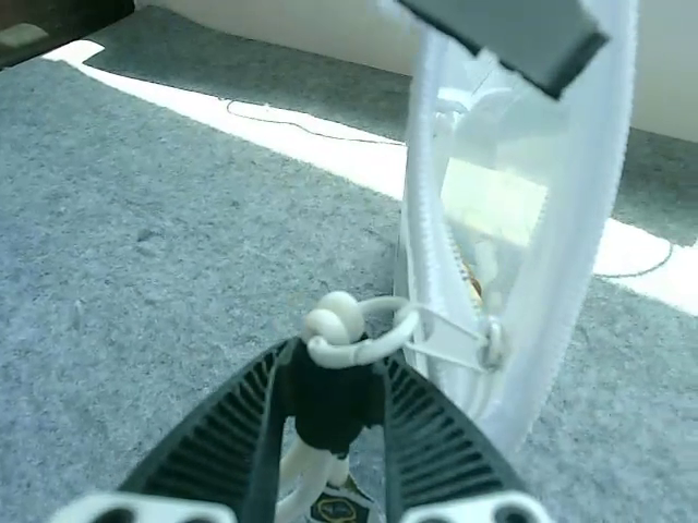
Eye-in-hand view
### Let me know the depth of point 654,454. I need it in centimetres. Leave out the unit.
23.0

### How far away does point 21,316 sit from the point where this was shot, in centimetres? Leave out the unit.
30.4

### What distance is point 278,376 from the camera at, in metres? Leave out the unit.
0.112

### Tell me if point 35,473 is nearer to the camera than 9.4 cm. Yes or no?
No

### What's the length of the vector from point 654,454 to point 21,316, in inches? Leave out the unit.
14.1

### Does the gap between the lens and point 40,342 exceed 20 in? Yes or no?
No

